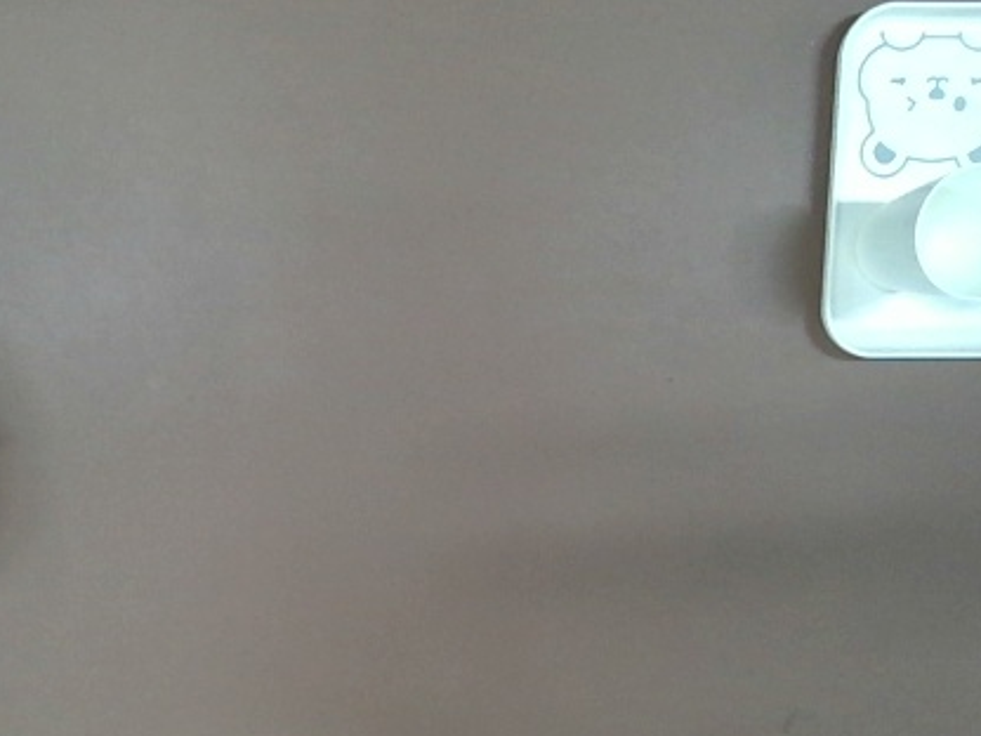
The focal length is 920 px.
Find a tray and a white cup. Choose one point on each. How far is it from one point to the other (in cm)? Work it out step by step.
Tray: at (949, 86), depth ~ 58.2 cm
White cup: at (965, 237), depth ~ 54.1 cm
Gap in the image plane ~ 10.9 cm
Depth gap = 58.2 - 54.1 = 4.1 cm
Total distance = sqrt(gap in the image plane**2 + depth gap**2) = sqrt(10.9**2 + 4.1**2) = 11.6 cm
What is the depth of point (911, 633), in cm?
63.4
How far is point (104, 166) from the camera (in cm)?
58.6
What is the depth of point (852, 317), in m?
0.596
